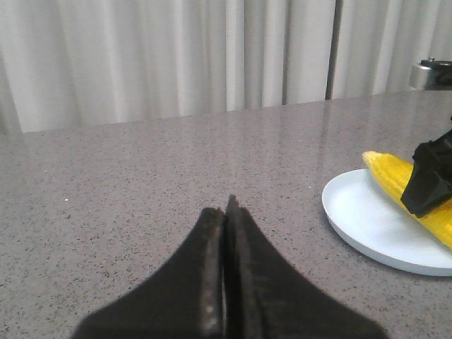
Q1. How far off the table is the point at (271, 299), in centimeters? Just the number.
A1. 19.1

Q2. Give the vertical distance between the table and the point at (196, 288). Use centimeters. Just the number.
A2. 19.1

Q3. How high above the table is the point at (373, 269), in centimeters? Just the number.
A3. 0.0

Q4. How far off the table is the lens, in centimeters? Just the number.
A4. 24.5

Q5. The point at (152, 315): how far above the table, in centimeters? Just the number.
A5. 19.5

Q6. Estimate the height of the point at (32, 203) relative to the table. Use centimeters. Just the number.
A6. 0.0

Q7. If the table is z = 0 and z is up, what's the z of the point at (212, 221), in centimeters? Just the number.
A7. 18.1

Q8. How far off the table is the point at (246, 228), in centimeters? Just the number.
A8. 18.2

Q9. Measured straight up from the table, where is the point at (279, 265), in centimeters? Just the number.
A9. 18.7

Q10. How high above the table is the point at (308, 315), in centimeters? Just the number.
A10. 19.3

